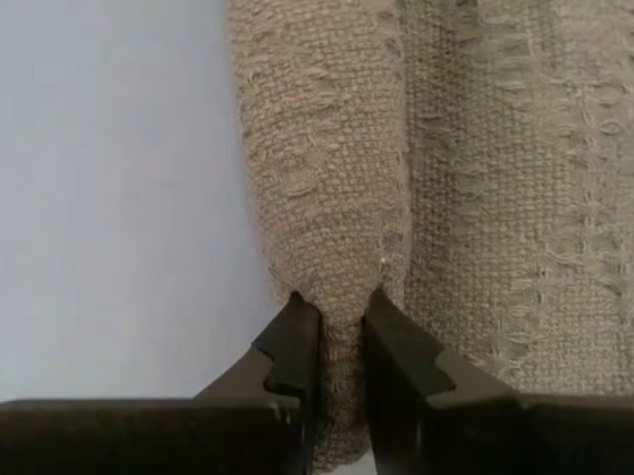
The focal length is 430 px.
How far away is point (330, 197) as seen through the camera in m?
0.10

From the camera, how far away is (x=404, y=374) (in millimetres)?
69

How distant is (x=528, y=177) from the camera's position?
120 mm

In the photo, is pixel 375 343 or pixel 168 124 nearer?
pixel 375 343

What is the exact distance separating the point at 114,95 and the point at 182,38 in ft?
0.09

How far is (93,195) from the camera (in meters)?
0.13

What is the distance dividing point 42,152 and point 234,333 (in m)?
0.09

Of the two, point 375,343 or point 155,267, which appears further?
point 155,267

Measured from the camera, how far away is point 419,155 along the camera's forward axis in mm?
119

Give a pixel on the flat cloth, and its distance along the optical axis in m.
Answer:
[552,198], 0.120 m

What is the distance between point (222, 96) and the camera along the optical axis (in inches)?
5.10

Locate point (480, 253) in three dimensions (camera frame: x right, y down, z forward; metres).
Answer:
(0.044, 0.005, 0.119)

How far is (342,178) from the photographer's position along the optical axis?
99 mm

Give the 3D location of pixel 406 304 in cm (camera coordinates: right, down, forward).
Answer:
(2.4, 1.8, 11.8)

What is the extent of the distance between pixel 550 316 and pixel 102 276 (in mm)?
130

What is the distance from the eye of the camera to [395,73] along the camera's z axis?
0.11 meters

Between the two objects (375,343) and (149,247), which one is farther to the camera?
(149,247)

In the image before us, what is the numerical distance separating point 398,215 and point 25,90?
13.0cm
